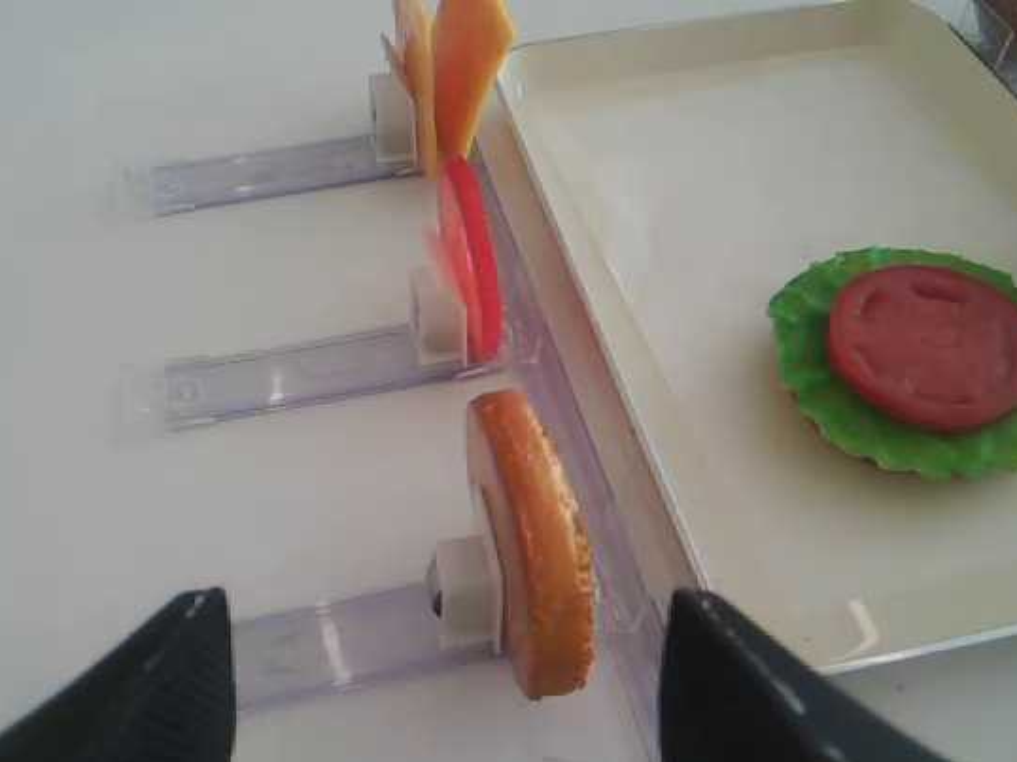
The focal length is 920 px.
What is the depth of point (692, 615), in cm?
10.6
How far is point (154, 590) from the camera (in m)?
0.345
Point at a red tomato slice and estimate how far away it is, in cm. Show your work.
Location: (464, 212)
Edges: (451, 160), (491, 358)
Span in the image = sqrt((491 - 451)**2 + (358 - 160)**2) = 202 px
Actual span ~ 7.9 cm
Distance from the camera = focal length * actual span / span in the image = 920 * 7.9 / 202 = 36.0 cm
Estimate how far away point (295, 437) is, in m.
0.385
